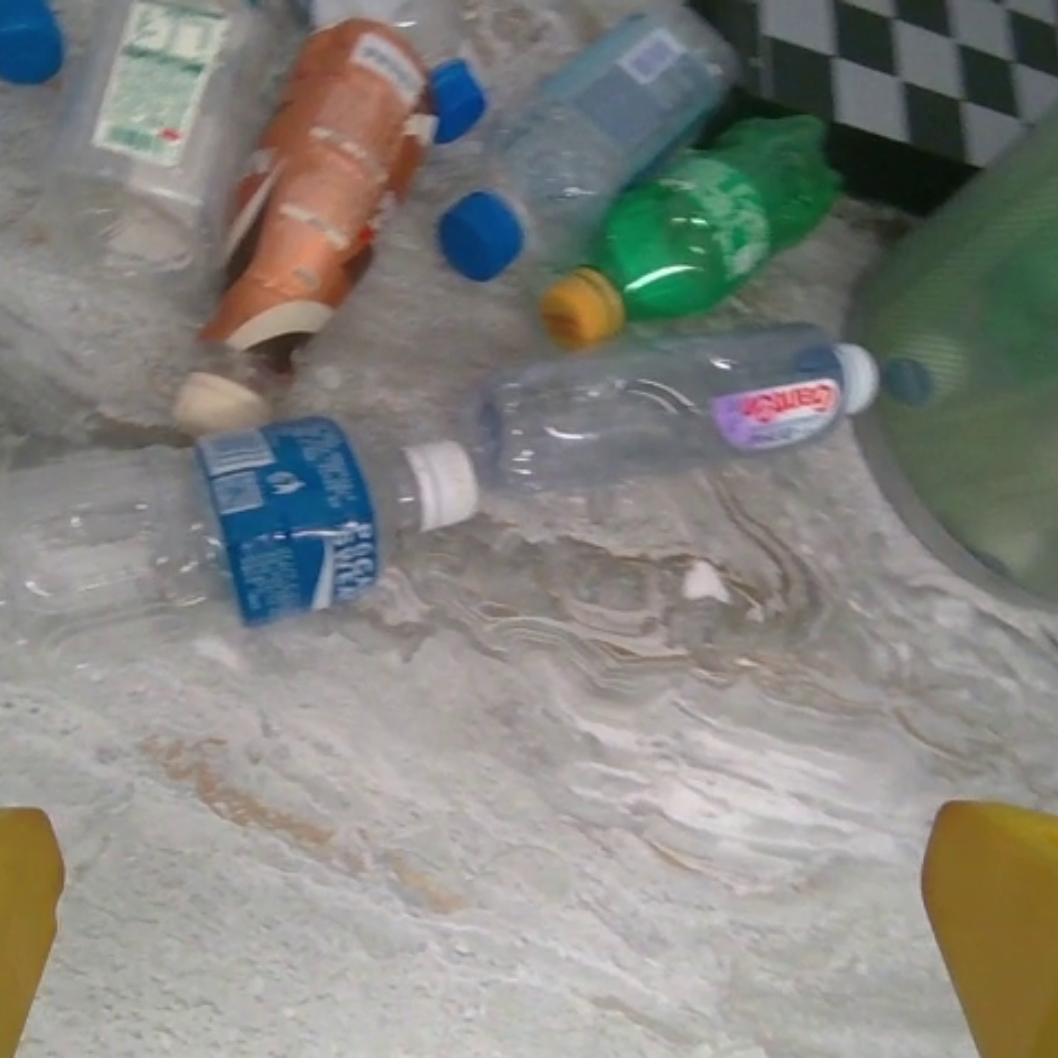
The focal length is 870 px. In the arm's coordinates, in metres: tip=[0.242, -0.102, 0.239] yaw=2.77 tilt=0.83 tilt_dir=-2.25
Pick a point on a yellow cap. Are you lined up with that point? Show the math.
Yellow cap: pixel (580, 309)
Where the gripper would land if it went straight down: (284, 837)
Error right in the picture ≈ 0.095 m
Error up in the picture ≈ 0.194 m
Picture right, in the arm's axes = (cos(yaw), sin(yaw)) = (cos(2.77), sin(2.77)) = (-0.932, 0.363)
Picture up, in the arm's axes = (-sin(yaw), cos(yaw)) = (-0.363, -0.932)
Move = error right × picture right + error up × picture up = 0.095 × (-0.932, 0.363) + 0.194 × (-0.363, -0.932) = (-0.159, -0.146) m
Target = tip + move = (0.242, -0.102) + (-0.159, -0.146) = (0.083, -0.248) m
Distance to move = √((-0.159)² + (-0.146)²) = 0.216 m
Lined up (within 0.02 m)? 0.216 ≥ 0.02, so no
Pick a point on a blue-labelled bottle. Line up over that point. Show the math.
Blue-labelled bottle: pixel (633, 98)
Where the gripper would land if it went straight down: (284, 837)
Error right in the picture ≈ 0.115 m
Error up in the picture ≈ 0.288 m
Picture right, in the arm's axes = (cos(yaw), sin(yaw)) = (cos(2.77), sin(2.77)) = (-0.932, 0.363)
Picture up, in the arm's axes = (-sin(yaw), cos(yaw)) = (-0.363, -0.932)
Move = error right × picture right + error up × picture up = 0.115 × (-0.932, 0.363) + 0.288 × (-0.363, -0.932) = (-0.212, -0.227) m
Target = tip + move = (0.242, -0.102) + (-0.212, -0.227) = (0.030, -0.329) m
Distance to move = √((-0.212)² + (-0.227)²) = 0.311 m
Lined up already (within 0.02 m)? 0.311 ≥ 0.02, so no
